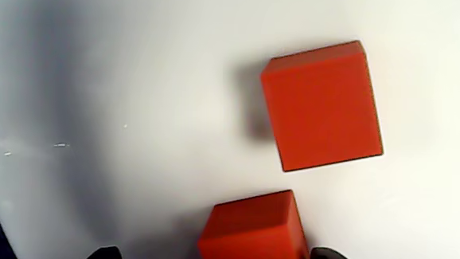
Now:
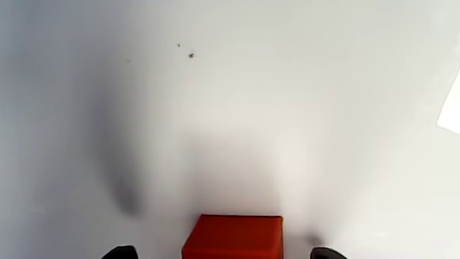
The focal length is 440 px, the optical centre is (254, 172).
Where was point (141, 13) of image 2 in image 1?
out of view
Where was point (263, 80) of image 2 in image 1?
out of view
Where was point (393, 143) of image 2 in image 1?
out of view
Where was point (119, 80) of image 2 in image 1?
out of view
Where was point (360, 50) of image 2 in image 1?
out of view
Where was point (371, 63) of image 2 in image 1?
out of view
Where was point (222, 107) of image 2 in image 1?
out of view
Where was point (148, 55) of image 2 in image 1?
out of view
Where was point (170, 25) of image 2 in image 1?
out of view
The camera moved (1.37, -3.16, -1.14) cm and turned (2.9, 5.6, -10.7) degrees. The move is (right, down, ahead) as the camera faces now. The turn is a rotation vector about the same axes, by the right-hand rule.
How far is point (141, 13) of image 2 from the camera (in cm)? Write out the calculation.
Match in image 1: out of view, so can't triangulate
Estimated depth ≈ 10.4 cm
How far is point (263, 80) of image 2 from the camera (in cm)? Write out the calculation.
Match in image 1: out of view, so can't triangulate
Estimated depth ≈ 10.5 cm
